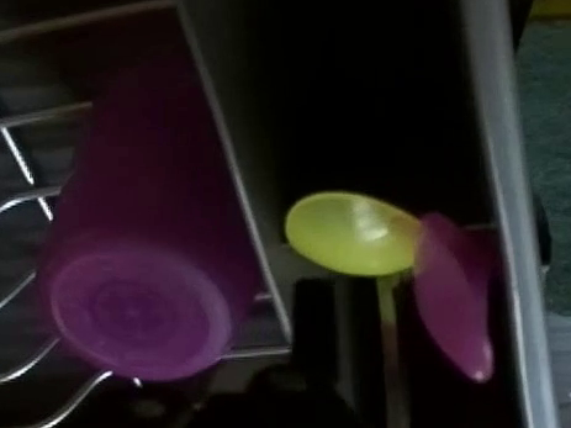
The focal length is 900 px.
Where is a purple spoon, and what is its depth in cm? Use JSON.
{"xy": [451, 274], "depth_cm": 18.5}
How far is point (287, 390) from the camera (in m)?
0.122
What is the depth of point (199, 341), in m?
0.245
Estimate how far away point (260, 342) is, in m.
0.366
